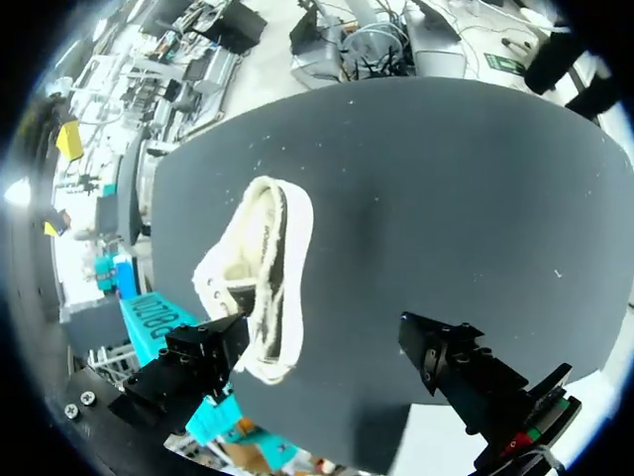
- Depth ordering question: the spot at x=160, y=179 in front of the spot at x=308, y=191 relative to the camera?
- no
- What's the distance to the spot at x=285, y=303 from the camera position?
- Depth: 232 mm.
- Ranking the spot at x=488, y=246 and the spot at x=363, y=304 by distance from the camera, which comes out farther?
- Looks like the spot at x=363, y=304.
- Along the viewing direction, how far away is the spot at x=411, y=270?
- It's 192 mm away.
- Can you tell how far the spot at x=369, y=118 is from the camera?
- The spot at x=369, y=118 sits about 195 mm away.
